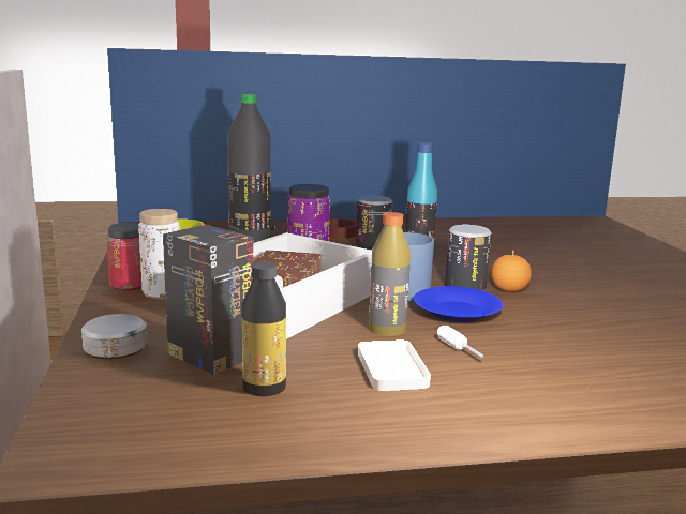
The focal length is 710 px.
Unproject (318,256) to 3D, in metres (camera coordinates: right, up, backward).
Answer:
(-0.041, 0.001, -1.218)

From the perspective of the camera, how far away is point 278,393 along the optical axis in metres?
0.879

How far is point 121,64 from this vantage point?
1.598 metres

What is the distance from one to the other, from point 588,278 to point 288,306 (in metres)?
0.637

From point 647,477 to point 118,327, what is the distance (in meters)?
1.789

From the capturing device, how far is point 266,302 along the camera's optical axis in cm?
84.2

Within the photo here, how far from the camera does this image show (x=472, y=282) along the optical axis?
1244 mm

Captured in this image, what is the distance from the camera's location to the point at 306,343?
40.57 inches

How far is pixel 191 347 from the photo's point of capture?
3.096 ft

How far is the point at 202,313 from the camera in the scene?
0.914 meters

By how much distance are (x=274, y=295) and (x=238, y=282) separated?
9.5 cm

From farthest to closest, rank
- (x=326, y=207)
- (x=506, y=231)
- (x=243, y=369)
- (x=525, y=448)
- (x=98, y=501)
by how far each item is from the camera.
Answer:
(x=506, y=231)
(x=326, y=207)
(x=243, y=369)
(x=525, y=448)
(x=98, y=501)

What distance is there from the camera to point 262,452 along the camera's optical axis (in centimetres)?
75.3

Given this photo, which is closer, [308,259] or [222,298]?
[222,298]

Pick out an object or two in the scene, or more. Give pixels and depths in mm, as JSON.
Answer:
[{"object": "can", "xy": [467, 256], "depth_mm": 1231}, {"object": "plate", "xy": [458, 303], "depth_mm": 1195}, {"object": "bottle", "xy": [389, 278], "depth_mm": 1038}]

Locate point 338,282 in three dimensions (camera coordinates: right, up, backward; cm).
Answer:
(-0.8, -4.0, -113.5)

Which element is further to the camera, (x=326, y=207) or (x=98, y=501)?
(x=326, y=207)

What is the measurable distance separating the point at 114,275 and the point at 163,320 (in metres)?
0.173
